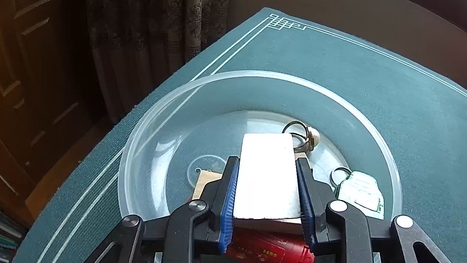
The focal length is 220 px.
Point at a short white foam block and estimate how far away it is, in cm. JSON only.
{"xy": [266, 190], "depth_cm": 9.6}
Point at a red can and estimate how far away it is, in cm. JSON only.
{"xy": [282, 256], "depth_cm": 11.0}
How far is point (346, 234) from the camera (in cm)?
6.1
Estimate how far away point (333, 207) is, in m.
0.074
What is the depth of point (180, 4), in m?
0.657
